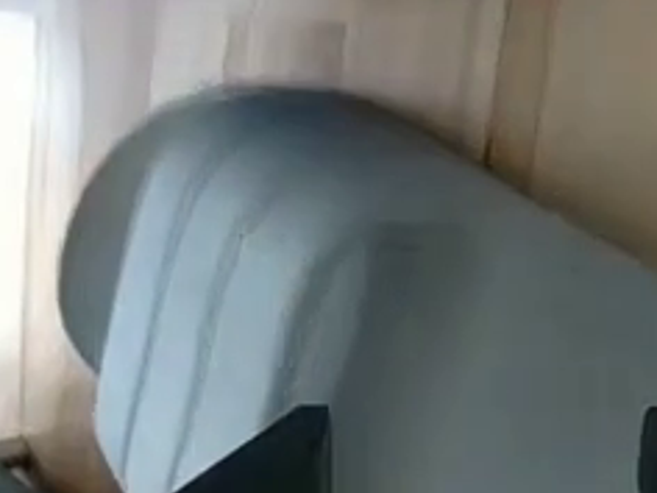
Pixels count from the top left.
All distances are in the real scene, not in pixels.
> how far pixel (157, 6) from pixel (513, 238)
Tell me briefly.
0.149m or so.
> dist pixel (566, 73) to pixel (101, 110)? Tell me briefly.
Around 0.163m.
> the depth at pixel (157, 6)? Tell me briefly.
Close to 0.269m.
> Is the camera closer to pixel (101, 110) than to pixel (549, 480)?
No.
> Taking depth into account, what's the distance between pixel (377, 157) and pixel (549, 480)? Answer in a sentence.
They're about 0.070m apart.
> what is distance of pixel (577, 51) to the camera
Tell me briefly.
Approximately 0.176m.
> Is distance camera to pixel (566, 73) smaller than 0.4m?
Yes.
